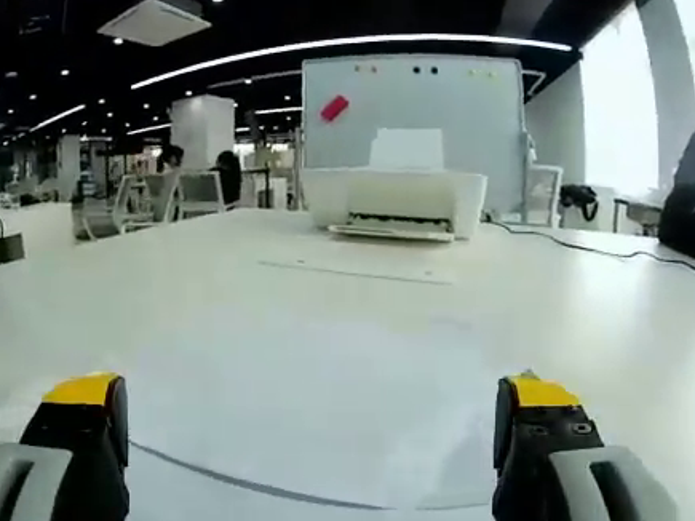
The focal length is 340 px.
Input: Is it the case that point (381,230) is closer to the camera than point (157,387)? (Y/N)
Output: N
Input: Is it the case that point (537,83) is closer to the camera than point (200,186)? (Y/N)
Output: N
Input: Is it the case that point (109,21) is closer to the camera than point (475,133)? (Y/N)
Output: N
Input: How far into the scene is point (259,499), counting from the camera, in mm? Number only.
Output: 128
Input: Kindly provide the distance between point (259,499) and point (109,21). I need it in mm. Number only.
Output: 3879
